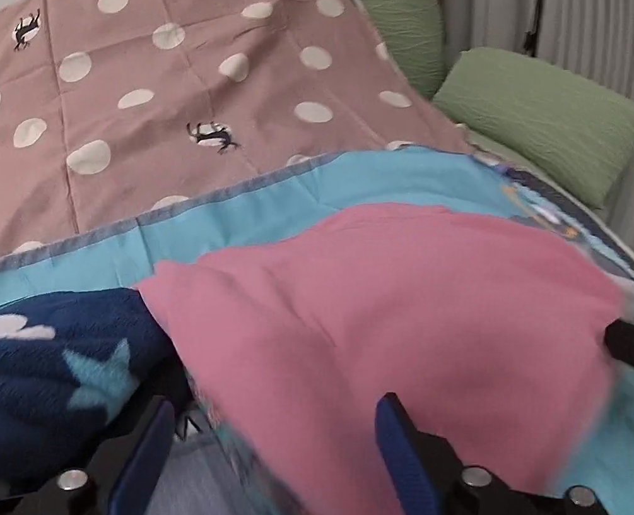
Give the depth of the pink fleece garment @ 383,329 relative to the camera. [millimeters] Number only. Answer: 162
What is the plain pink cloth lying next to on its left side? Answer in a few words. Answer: The dark navy patterned fabric
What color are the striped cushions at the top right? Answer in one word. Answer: Green, but they're not striped.
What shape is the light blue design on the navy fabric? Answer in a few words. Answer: A star
